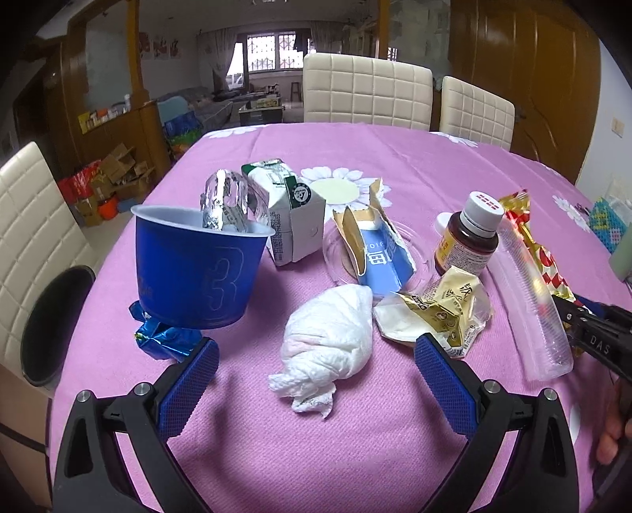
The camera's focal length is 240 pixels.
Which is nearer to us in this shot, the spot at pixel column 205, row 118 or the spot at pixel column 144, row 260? spot at pixel column 144, row 260
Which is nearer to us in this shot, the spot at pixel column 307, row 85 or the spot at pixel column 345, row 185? spot at pixel column 345, row 185
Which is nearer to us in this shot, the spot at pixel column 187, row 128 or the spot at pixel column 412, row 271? spot at pixel column 412, row 271
